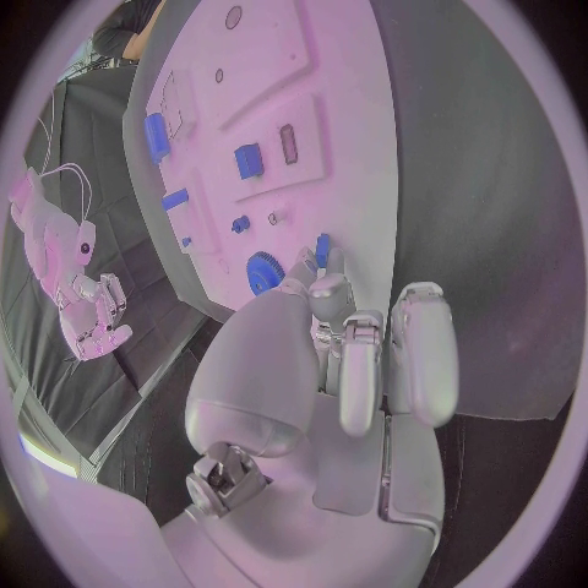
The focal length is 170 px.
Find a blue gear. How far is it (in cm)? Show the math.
Pixel: (263, 272)
Opposite edges: (248, 278), (278, 263)
Apparent size = √((278 − 248)² + (278 − 263)²) = 34 px
Actual size ≈ 4.1 cm
Distance from the camera = focal length × actual size ÷ apparent size = 170 × 4.1 ÷ 34 = 20.5 cm
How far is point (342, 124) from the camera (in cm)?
9.0
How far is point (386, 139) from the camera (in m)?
0.081
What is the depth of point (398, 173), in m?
0.094
